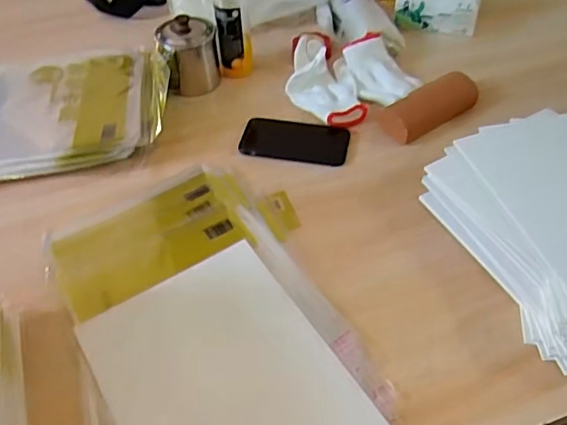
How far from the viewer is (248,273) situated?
0.585 meters

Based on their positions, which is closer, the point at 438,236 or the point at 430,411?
the point at 430,411

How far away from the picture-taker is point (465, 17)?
2.913ft

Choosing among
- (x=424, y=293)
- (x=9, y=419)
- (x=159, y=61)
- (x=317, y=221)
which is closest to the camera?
(x=9, y=419)

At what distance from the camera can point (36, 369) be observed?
525 millimetres

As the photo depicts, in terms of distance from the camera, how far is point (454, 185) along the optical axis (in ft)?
2.042

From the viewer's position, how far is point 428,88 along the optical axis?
749mm

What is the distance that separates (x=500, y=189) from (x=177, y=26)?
0.538 m

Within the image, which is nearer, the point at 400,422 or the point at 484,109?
the point at 400,422

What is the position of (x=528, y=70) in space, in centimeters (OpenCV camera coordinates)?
(41.2, -23.9, 88.0)

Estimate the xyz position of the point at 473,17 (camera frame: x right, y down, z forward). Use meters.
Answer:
(0.317, -0.326, 0.879)

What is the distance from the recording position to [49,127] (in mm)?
744

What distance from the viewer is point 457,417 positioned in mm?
493

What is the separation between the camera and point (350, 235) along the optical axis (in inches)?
24.98

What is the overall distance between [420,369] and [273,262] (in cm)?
19.6

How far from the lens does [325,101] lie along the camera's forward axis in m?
0.791

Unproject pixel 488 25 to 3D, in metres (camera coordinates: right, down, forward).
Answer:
(0.389, -0.353, 0.993)

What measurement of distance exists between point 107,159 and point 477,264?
488 mm

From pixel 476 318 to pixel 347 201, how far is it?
209mm

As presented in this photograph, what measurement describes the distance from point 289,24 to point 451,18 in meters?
0.280

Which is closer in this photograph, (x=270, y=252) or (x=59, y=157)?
(x=270, y=252)

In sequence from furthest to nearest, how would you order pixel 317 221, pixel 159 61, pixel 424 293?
1. pixel 159 61
2. pixel 317 221
3. pixel 424 293

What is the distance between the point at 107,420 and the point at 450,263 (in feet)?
1.303
